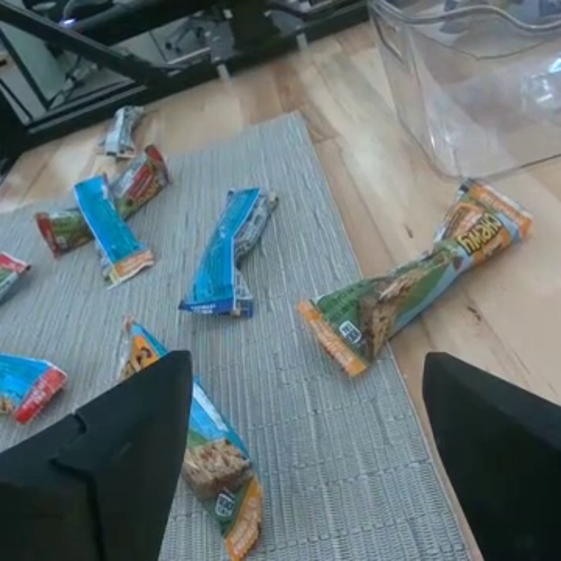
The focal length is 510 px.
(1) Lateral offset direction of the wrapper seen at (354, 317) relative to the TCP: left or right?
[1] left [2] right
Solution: 2
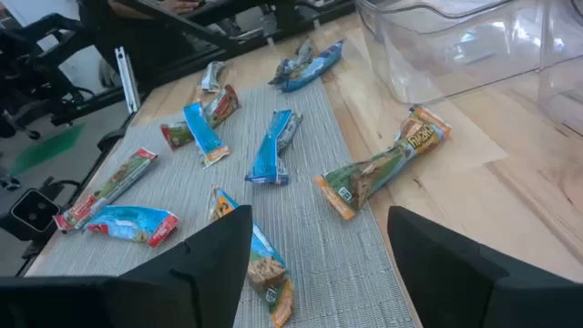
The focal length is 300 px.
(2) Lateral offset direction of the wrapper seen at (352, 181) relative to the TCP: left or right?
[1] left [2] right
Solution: 2
